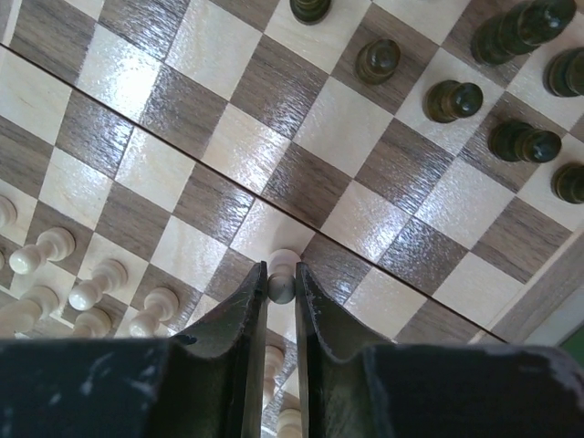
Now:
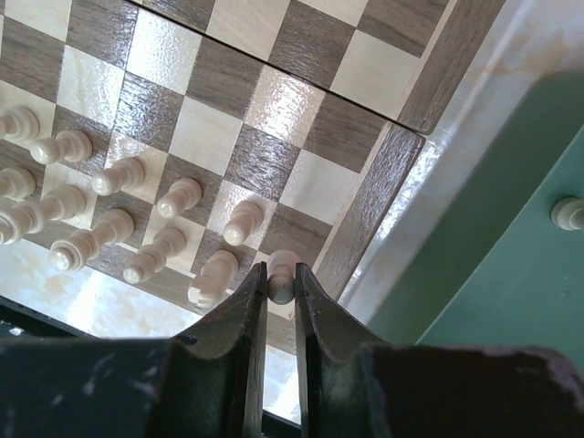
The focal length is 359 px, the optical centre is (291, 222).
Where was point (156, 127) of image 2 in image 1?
hidden
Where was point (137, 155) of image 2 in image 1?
hidden
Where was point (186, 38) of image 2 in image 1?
[298, 231]
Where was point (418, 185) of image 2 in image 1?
hidden
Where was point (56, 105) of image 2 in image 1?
[148, 263]
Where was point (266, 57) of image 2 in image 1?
[376, 261]
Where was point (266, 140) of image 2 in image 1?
hidden
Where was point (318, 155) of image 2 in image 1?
hidden
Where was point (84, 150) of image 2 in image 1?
[172, 311]
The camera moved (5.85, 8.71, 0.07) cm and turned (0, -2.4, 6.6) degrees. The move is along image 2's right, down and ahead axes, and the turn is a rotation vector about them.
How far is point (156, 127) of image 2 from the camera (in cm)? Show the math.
Match in image 1: hidden, so can't triangulate
Depth by eye ~ 17.7 cm
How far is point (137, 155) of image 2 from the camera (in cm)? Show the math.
Match in image 1: hidden, so can't triangulate
Depth by eye ~ 18.3 cm
